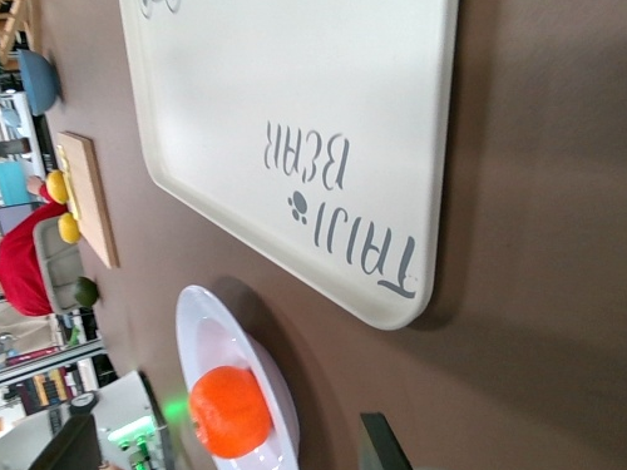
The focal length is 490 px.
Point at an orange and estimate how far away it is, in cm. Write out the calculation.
Location: (230, 414)
Opposite edges: (212, 370), (245, 454)
Size in the image = sqrt((245 - 212)^2 + (454 - 370)^2) = 90 px
Physical size ≈ 7.0 cm
Distance from the camera = focal length * physical size / size in the image = 490 * 7.0 / 90 = 38.1 cm
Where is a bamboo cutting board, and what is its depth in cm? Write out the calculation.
Location: (74, 148)
Opposite edges: (72, 134), (101, 260)
Size in the image = sqrt((101 - 72)^2 + (260 - 134)^2) = 129 px
Physical size ≈ 24.8 cm
Distance from the camera = focal length * physical size / size in the image = 490 * 24.8 / 129 = 94.2 cm
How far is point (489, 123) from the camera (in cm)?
16.8
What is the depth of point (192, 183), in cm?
43.4
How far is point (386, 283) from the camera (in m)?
0.234
